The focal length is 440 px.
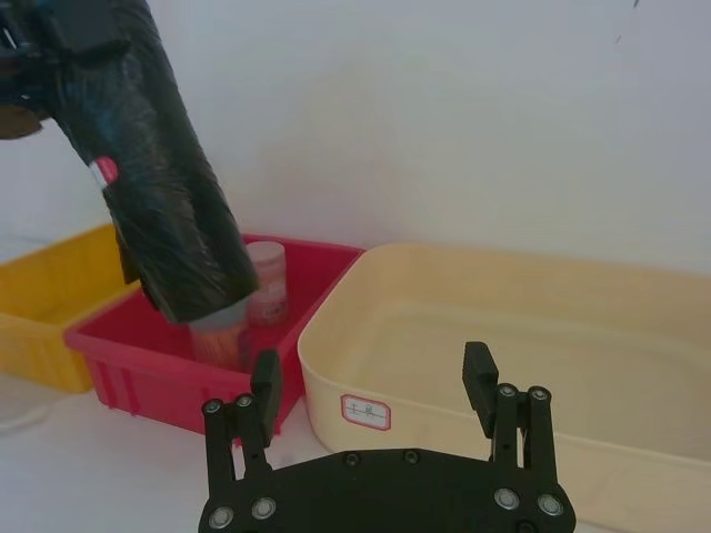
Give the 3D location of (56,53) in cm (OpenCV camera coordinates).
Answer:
(-11.1, -7.8, 15.9)

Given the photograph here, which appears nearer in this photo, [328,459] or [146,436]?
[328,459]

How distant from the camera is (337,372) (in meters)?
0.383

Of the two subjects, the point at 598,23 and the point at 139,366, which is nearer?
the point at 139,366

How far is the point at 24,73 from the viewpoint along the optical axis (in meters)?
0.160

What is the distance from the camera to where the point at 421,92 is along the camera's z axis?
42.0 cm

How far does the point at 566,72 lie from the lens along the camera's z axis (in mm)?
373

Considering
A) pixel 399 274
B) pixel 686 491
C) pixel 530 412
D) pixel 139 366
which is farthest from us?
pixel 399 274

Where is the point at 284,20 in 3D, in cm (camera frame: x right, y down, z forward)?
(-7.3, -24.7, 43.5)

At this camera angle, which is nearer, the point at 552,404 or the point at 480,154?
the point at 552,404

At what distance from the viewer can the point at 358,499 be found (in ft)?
0.343

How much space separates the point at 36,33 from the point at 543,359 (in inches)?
16.43

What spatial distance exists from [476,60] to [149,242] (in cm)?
33.5

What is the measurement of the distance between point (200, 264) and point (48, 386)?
0.292 meters

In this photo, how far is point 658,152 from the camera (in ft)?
1.234

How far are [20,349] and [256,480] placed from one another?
35.9cm

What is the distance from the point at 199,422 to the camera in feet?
1.062

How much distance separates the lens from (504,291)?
1.480ft

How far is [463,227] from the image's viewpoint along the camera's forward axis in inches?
18.11

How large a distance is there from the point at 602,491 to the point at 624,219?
26.5 centimetres

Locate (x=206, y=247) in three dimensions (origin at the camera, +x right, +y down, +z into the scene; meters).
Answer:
(-0.066, -0.009, 0.191)

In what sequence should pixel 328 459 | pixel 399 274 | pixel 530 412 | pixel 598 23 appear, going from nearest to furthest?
1. pixel 328 459
2. pixel 530 412
3. pixel 598 23
4. pixel 399 274

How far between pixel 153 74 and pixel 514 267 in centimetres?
36.6
